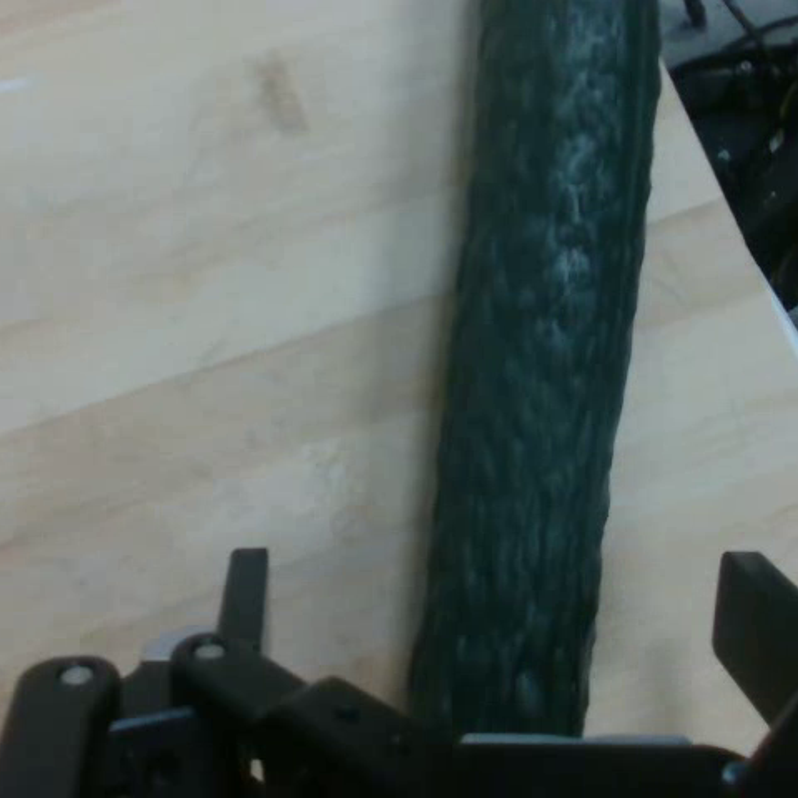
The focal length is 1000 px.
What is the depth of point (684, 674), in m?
0.218
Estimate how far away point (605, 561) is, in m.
0.223
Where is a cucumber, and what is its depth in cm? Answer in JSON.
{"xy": [569, 67], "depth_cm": 21.3}
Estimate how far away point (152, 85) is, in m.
0.247
